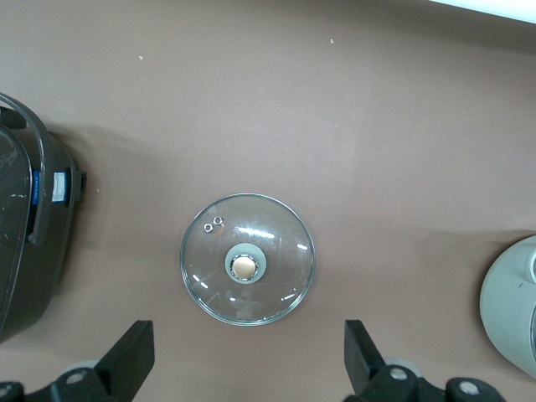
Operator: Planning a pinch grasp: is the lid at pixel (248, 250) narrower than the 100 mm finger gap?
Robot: No
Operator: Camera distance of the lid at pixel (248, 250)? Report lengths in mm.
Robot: 556
